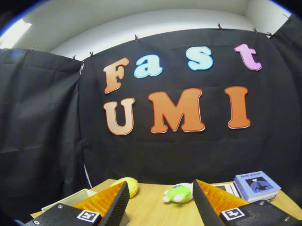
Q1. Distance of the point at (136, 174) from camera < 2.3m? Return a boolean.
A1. true

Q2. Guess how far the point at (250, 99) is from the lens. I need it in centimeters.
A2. 67.0cm

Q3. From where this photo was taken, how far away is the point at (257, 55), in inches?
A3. 25.6in

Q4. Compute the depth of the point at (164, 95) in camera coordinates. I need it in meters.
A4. 0.897m

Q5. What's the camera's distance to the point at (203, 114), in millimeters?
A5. 781mm

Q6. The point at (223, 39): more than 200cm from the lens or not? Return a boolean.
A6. false

